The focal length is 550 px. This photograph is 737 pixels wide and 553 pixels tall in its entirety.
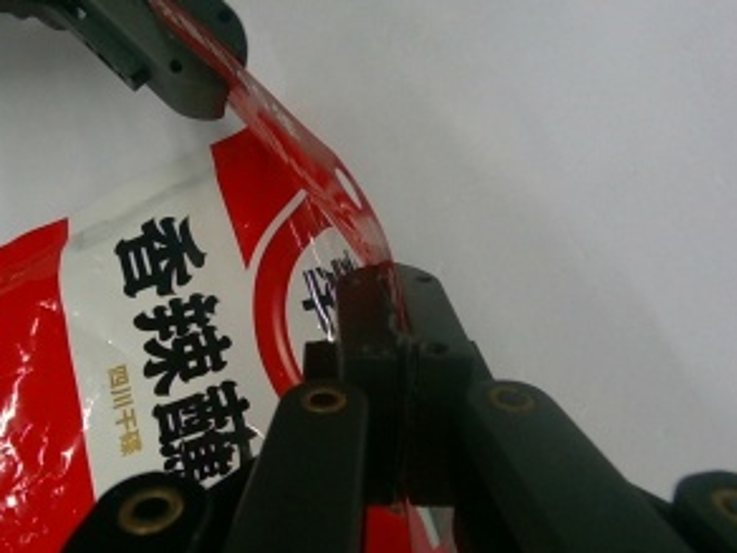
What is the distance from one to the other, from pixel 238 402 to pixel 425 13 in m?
0.14

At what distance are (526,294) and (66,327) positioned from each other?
0.14 m

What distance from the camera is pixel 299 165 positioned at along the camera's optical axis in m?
0.16

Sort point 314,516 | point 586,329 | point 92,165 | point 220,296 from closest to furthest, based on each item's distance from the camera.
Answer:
point 314,516, point 586,329, point 220,296, point 92,165

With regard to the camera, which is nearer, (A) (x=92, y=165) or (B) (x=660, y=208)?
(B) (x=660, y=208)

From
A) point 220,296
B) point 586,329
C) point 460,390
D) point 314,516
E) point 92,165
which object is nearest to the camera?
point 314,516

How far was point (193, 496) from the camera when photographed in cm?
5.7

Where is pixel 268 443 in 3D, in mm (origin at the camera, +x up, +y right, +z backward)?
(-20, -12, -64)

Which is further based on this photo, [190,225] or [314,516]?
[190,225]

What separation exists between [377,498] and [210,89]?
0.10 m

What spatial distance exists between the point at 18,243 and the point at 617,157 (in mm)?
197

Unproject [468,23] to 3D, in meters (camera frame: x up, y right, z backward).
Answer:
(0.080, 0.031, -0.176)

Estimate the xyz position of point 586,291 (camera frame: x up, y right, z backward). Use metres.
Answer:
(-0.004, 0.056, -0.145)

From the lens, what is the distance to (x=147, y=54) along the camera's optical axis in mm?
124

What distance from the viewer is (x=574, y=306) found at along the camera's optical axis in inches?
5.69

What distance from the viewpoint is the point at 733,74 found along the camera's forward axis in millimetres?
151

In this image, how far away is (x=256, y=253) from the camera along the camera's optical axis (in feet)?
0.54

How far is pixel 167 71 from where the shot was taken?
125mm

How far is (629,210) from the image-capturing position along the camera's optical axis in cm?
14.8

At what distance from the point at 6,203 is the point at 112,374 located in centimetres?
10.0

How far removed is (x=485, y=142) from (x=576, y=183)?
2.8 centimetres

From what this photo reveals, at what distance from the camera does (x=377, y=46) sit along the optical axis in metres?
0.18

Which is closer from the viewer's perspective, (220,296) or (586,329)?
(586,329)
